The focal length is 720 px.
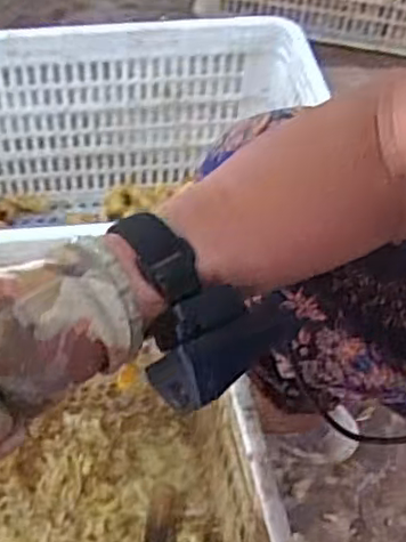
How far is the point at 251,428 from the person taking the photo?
55.8 cm

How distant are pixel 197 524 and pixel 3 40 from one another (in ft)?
1.996

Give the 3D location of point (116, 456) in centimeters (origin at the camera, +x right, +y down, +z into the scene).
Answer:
(-9.4, 20.3, 77.3)

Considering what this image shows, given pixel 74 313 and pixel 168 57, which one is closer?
pixel 74 313

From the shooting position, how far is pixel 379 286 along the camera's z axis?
46.1 centimetres

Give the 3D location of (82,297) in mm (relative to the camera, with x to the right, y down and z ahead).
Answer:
(-54, 12, 320)

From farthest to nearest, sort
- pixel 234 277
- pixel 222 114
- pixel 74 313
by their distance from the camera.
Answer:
1. pixel 222 114
2. pixel 234 277
3. pixel 74 313

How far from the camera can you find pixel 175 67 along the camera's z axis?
3.169 feet

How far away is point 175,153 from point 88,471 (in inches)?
20.03

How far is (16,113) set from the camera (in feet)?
3.190

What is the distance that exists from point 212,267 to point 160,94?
686mm

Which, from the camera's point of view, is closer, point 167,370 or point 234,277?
point 167,370

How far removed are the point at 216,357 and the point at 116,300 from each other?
2.10 inches

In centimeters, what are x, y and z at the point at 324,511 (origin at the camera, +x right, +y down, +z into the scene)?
(13.7, 27.4, 81.7)

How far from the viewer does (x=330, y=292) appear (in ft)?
1.527

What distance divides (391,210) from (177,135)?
68.7 cm

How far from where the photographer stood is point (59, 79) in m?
0.945

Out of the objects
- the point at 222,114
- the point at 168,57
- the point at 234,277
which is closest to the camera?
the point at 234,277

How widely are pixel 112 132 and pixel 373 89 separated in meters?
0.670

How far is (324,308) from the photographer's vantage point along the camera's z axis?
47.2cm

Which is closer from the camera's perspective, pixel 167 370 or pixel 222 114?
pixel 167 370

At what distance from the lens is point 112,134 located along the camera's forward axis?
1.029 meters

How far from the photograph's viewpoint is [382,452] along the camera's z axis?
0.863 m
